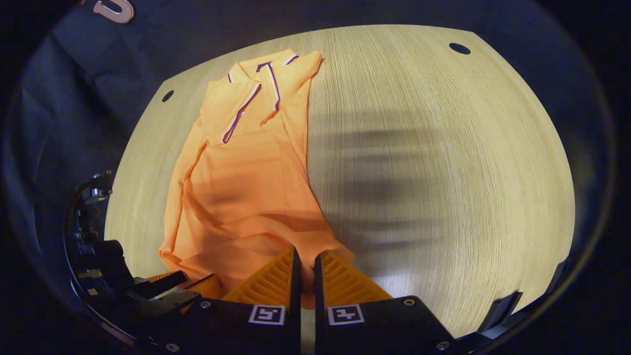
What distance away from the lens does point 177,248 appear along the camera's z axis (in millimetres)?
238

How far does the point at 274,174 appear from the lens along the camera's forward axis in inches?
10.50

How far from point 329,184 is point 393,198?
3.08 inches

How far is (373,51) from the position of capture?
33.4 centimetres

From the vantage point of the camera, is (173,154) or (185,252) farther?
(173,154)

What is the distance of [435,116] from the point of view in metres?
0.249

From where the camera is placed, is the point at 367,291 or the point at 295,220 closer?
the point at 367,291

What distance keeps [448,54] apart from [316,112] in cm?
34.1

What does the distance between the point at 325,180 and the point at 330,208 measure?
40mm

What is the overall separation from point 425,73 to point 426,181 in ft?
0.754

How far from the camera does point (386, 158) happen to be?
0.244 m

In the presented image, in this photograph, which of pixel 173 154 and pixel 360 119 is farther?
pixel 173 154

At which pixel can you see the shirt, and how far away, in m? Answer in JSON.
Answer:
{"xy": [237, 185], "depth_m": 0.272}

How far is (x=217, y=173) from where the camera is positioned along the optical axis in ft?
0.945

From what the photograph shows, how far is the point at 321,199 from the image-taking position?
0.803 feet

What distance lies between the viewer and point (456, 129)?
0.770ft

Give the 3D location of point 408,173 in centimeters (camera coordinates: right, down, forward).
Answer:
(11.2, -0.3, 23.0)

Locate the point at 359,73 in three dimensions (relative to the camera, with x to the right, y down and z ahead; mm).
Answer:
(80, -206, 314)

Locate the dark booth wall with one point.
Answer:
[340, 0]
